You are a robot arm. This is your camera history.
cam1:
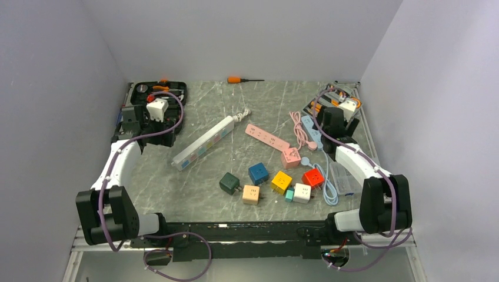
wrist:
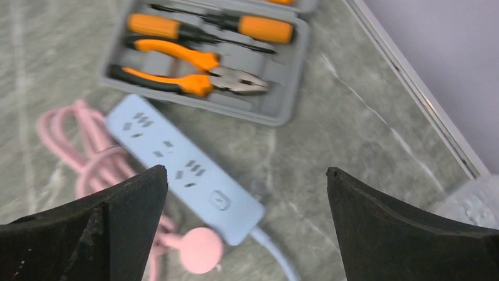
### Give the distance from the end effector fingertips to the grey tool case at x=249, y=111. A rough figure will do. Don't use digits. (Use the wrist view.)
One hundred twenty-two millimetres

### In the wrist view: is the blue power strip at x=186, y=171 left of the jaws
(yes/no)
Yes

